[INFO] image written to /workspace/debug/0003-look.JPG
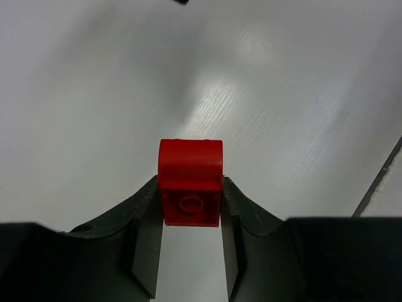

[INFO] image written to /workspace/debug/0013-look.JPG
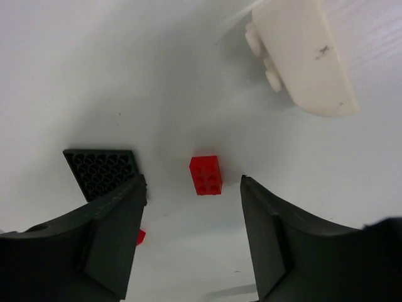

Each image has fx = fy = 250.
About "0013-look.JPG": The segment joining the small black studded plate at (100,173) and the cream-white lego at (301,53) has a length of 14.3 centimeters.
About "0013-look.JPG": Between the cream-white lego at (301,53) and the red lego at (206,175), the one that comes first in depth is the cream-white lego.
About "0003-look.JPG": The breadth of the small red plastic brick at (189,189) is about 3.1 centimeters.
